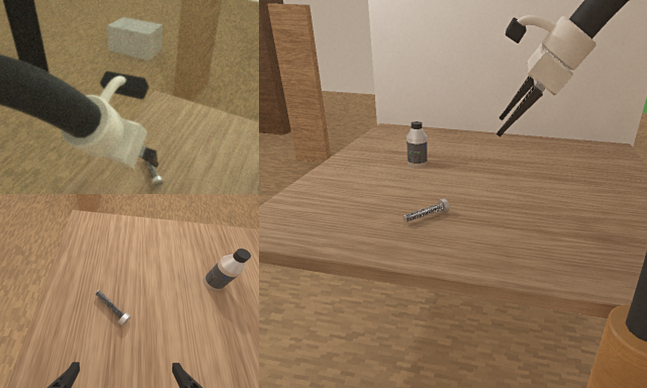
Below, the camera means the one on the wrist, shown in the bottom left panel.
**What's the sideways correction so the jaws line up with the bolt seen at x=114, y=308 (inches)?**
Best guess: 1 inch left.

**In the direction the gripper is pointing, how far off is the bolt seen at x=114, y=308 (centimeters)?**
21 centimeters forward.

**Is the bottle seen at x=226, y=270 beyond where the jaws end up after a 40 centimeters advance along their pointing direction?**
no

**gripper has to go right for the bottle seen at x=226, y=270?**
yes

